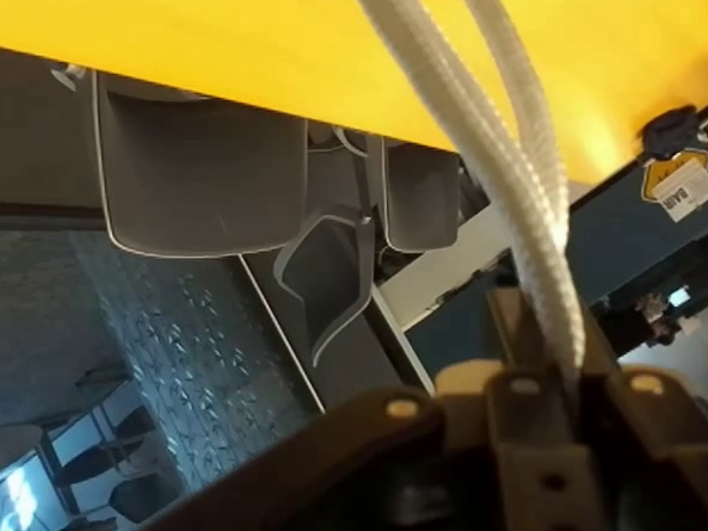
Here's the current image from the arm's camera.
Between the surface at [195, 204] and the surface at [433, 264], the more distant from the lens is the surface at [433, 264].
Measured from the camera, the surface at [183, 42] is 1.1 metres away.
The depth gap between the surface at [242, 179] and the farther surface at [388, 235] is 0.5 metres.
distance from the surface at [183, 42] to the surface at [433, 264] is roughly 3.5 metres
